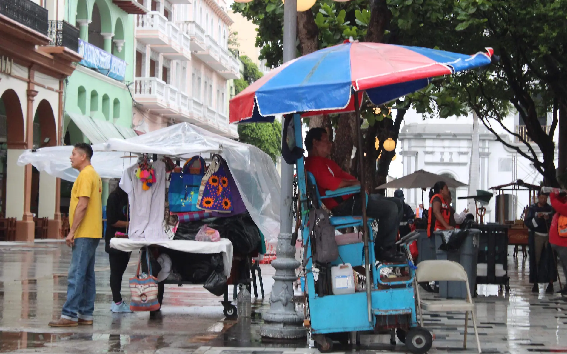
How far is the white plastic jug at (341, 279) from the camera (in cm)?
775.0
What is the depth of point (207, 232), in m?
9.883
